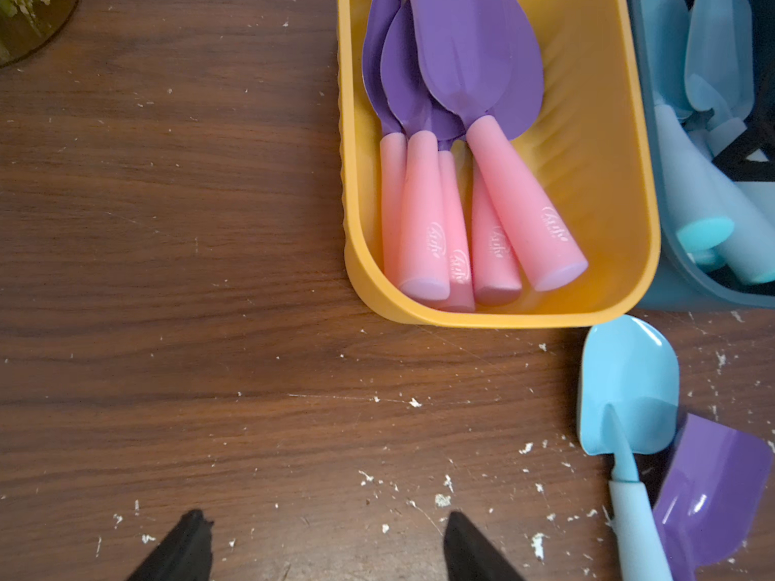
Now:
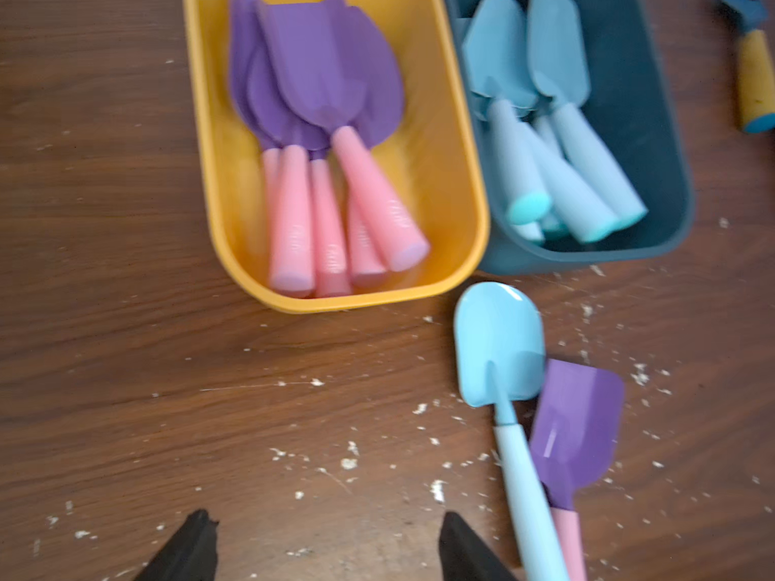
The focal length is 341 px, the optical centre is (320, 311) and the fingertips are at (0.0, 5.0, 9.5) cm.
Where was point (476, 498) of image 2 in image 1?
[580, 560]
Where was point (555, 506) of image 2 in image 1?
out of view
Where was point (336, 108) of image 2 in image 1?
[471, 95]
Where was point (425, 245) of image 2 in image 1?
[585, 264]
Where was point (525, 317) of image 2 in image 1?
[661, 360]
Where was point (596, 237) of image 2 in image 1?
[767, 278]
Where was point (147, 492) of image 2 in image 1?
[220, 502]
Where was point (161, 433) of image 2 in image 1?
[241, 437]
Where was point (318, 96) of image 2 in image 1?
[453, 80]
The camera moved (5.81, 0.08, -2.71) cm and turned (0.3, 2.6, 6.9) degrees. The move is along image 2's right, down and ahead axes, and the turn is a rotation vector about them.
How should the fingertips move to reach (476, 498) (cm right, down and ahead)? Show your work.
In image 1: (580, 560)
Lens distortion: small
Corrected for the turn = (580, 560) rotated by (-0.3, -2.6, -6.9) degrees = (584, 523)
Parallax in x = 584 - 476 = 108 px
Pixels from centre = 584 - 320 = 264 px
Depth = (focal length × move right - pixels from centre × move ahead) / parallax = (341 × 5.81 - 264 × (-2.71)) / 108 = (1981.21 - (-715.44)) / 108 = 2696.65 / 108 = 25.0 cm
Right of the camera ≈ 11.4 cm
Down from the camera ≈ 12.8 cm
Offset = (right, down, depth) - fingertips = (11.4, 12.8, 25.0) - (0.0, 5.0, 9.5) = (11.4, 7.8, 15.5) cm
Is that point where the fingertips would close? no
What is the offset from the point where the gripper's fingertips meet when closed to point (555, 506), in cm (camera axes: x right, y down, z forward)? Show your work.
In image 1: out of view, so can't triangulate
Depth by eye ≈ 25.1 cm
Right of the camera ≈ 17.3 cm
Down from the camera ≈ 13.4 cm
Offset = (right, down, depth) - fingertips = (17.3, 13.4, 25.1) - (0.0, 5.0, 9.5) = (17.3, 8.4, 15.6) cm
Is that point where the fingertips would close? no
